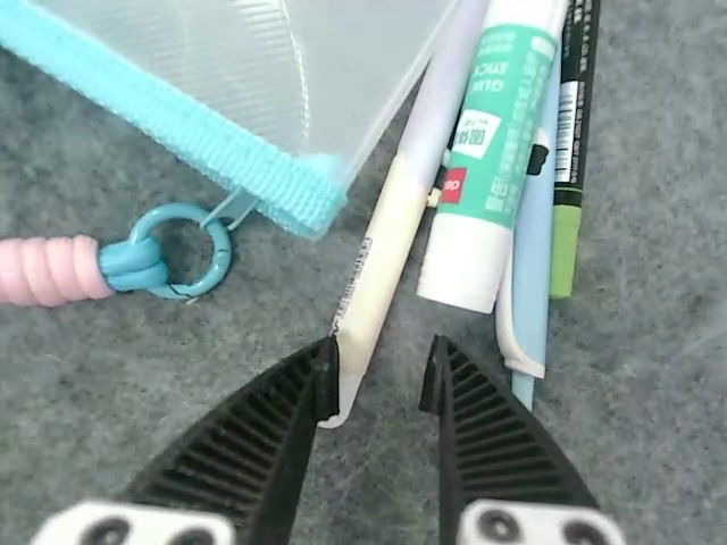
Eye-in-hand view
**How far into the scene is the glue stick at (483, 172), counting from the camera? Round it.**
12 cm.

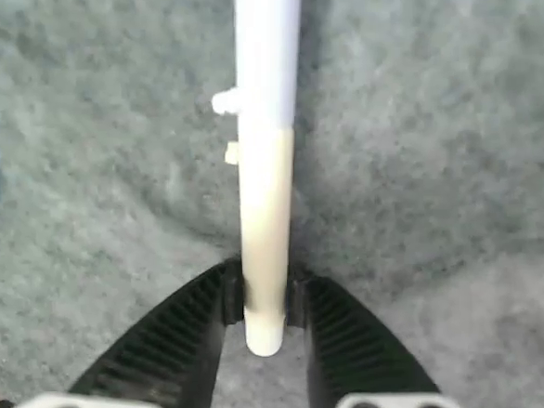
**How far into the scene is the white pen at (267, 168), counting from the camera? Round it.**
9 cm.

